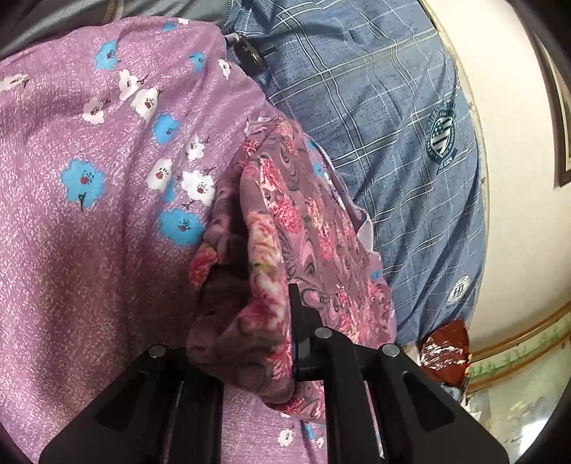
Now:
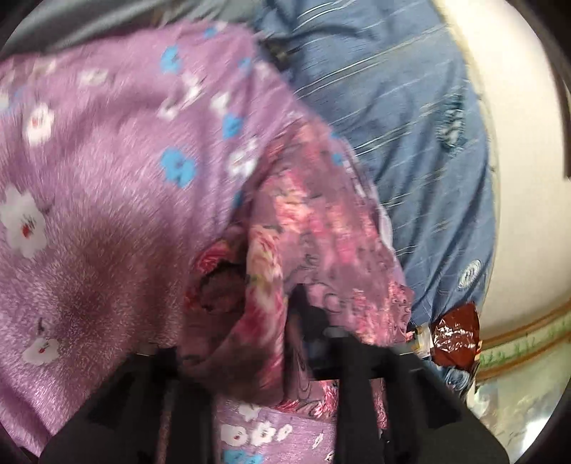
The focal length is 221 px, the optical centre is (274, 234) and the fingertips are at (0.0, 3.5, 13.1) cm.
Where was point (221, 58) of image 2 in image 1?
[173, 53]
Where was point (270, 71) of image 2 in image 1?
[239, 72]
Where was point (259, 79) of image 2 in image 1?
[219, 77]
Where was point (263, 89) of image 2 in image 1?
[225, 88]
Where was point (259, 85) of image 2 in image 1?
[218, 83]
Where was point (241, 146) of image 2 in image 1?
[178, 153]
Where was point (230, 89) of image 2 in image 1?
[177, 85]
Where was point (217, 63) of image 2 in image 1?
[168, 58]
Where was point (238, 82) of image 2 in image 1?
[189, 79]
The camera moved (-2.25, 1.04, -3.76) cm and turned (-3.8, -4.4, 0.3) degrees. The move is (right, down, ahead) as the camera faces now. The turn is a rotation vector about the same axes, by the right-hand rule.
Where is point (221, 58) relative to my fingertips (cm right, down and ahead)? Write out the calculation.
Match in image 1: (173, 53)
Lens distortion: too large to triangulate
Estimated depth ≈ 14.1 cm
Right of the camera ≈ -4.6 cm
Down from the camera ≈ -15.1 cm
Offset = (right, down, depth) − fingertips = (-4.6, -15.1, 14.1) − (0.0, 3.5, 13.1) = (-4.6, -18.6, 1.0) cm
Between the fingers? no
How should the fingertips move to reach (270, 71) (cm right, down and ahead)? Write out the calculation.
Match in image 1: (239, 72)
Lens distortion: noticeable, but triangulation still works here
Corrected for the turn = (239, 72) rotated by (3.8, 4.4, -0.3) degrees = (254, 50)
Shift in y = 50 − 71 = -21 px
Pixels from centre = 50 − 234 = -184 px
Depth = (focal length × move down − pixels from centre × move ahead) / shift = (221 × 1.04 − (-184) × (-3.76)) / (-21) = (229.84 − 691.84) / (-21) = -462 / (-21) = 22.0 cm
Right of the camera ≈ -0.5 cm
Down from the camera ≈ -20.3 cm
Offset = (right, down, depth) − fingertips = (-0.5, -20.3, 22.0) − (0.0, 3.5, 13.1) = (-0.5, -23.8, 8.9) cm
Between the fingers? no
